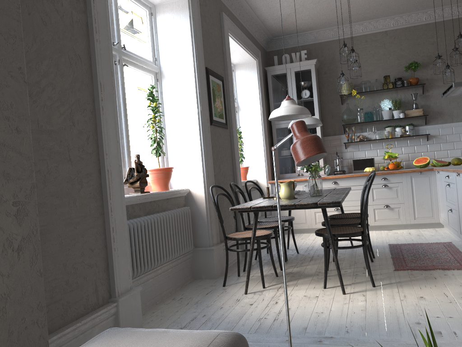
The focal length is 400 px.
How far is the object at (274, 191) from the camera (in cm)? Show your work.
Edge pixels: (278, 183), (278, 197)
Physical size ≈ 13.7 cm
Size in pixels = 197 - 183 = 14 px
Distance from the camera = focal length · physical size / size in pixels = 400 · 13.7 / 14 = 391.4 cm
